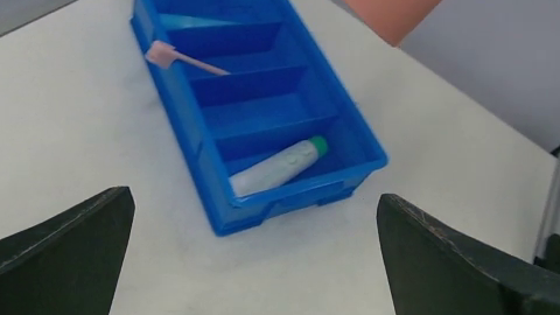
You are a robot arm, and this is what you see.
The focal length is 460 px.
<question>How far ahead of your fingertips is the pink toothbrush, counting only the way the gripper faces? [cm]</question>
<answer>about 29.4 cm</answer>
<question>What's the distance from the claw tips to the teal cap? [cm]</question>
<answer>about 42.0 cm</answer>
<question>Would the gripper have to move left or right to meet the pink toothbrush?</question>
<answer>left</answer>
